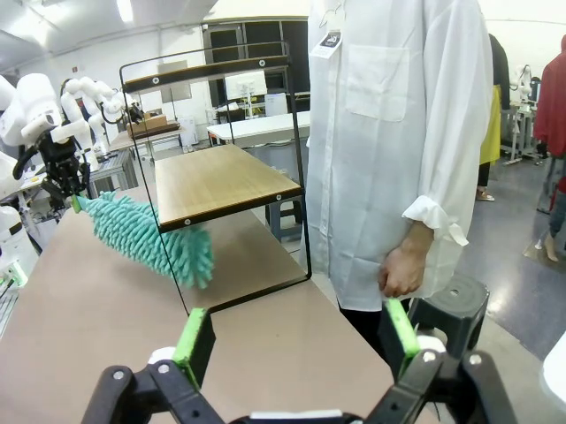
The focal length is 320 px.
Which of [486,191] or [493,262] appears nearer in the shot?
[493,262]

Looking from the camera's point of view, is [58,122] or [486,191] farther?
[486,191]

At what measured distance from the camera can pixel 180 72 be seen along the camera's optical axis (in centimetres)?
32.6

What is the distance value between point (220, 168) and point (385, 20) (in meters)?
0.399

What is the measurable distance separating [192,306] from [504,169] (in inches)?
153.75

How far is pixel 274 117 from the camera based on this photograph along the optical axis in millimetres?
2349

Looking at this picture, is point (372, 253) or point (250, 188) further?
point (372, 253)

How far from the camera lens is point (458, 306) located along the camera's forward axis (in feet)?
3.048

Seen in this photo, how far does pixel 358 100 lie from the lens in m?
0.529

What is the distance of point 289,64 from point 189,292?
0.390 meters

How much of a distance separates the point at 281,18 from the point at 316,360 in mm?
6752

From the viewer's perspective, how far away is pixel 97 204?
1.728ft

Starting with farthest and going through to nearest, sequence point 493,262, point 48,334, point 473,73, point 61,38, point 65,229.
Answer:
point 61,38 > point 493,262 > point 65,229 > point 48,334 > point 473,73

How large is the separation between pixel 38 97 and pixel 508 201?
3.175 m

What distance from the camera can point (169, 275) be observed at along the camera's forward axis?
0.474 metres

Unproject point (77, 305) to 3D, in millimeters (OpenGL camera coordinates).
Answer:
(-388, -160, -497)

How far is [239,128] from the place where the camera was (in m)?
2.074

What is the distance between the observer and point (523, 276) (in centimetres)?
151.3

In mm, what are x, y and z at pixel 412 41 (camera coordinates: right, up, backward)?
(207, 286, -424)

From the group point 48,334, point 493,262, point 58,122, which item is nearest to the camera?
point 48,334

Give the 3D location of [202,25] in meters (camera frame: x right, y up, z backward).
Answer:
(-1.582, 3.815, -5.264)

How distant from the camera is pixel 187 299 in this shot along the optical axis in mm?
501

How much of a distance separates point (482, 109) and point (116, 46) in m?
6.272
